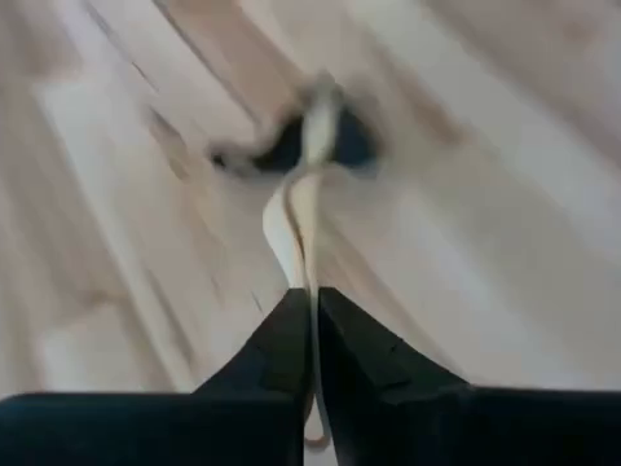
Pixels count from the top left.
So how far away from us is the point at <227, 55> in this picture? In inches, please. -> That's 9.4 inches.
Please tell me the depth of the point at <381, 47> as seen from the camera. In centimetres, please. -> Looks like 24.1 centimetres.
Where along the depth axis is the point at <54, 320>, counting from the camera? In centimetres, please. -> Depth: 17.3 centimetres.
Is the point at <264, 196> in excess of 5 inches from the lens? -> yes
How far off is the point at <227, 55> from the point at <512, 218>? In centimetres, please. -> About 17.5 centimetres apart.
